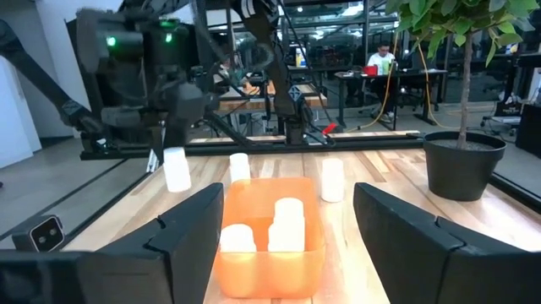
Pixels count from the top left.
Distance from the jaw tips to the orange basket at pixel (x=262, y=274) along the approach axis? 12.7 cm.
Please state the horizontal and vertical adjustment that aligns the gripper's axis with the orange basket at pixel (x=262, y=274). Left 1.7 cm and down 16.5 cm.
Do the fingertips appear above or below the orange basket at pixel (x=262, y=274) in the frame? Above.
